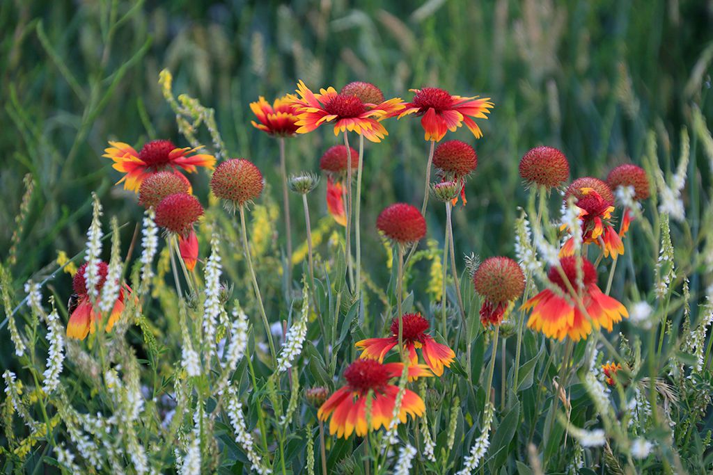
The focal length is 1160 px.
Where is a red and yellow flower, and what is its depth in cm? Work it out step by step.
Location: (342, 112)
Opposite edges: (292, 103), (403, 108)
Size in the image = sqrt((403 - 292)^2 + (108 - 103)^2) = 111 px
Actual size ≈ 6.3 cm
Distance = focal length * actual size / size in the image = 1160 * 6.3 / 111 = 65.8 cm
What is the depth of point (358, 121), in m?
0.64
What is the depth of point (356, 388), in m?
0.58
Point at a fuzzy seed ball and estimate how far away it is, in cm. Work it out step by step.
Location: (161, 187)
Opposite edges: (138, 197), (186, 178)
Size in the image = sqrt((186 - 138)^2 + (197 - 178)^2) = 52 px
Actual size ≈ 2.9 cm
Distance = focal length * actual size / size in the image = 1160 * 2.9 / 52 = 64.7 cm
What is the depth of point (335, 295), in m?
0.71
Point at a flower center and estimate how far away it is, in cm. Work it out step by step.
Location: (572, 272)
Opposite edges: (546, 274), (596, 271)
Size in the image = sqrt((596 - 546)^2 + (274 - 271)^2) = 50 px
Actual size ≈ 2.5 cm
Distance = focal length * actual size / size in the image = 1160 * 2.5 / 50 = 58.0 cm
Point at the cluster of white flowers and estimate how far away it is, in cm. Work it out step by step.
Location: (212, 295)
Opposite edges: (209, 351), (214, 234)
Size in the image = sqrt((214 - 209)^2 + (351 - 234)^2) = 117 px
Actual size ≈ 5.7 cm
Distance = focal length * actual size / size in the image = 1160 * 5.7 / 117 = 56.5 cm
